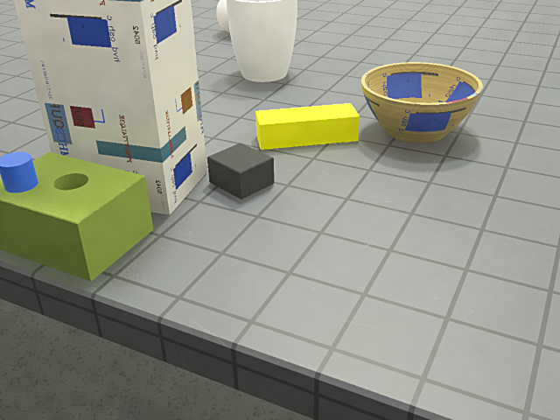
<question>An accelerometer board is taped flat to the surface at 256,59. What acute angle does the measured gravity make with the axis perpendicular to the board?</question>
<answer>78°.</answer>
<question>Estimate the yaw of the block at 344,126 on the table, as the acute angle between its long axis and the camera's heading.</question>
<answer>82°.</answer>
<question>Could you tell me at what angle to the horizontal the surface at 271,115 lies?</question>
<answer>0°.</answer>
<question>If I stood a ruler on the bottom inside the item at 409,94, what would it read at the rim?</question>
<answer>3.4 cm.</answer>
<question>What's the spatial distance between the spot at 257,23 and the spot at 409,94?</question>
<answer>14.1 cm.</answer>
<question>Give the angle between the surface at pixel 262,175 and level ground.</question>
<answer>90°.</answer>
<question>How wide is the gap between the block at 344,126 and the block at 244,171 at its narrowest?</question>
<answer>2.9 cm.</answer>
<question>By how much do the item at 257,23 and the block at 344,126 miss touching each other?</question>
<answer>10.3 cm.</answer>
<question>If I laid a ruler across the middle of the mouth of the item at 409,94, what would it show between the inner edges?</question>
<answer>7.9 cm.</answer>
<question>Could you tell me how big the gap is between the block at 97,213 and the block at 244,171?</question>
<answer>5.6 cm.</answer>
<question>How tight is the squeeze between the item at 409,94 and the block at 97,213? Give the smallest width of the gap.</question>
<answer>17.2 cm.</answer>
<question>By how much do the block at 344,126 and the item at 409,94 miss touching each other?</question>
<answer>1.0 cm.</answer>
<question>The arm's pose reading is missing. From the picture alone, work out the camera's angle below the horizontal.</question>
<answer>32°.</answer>
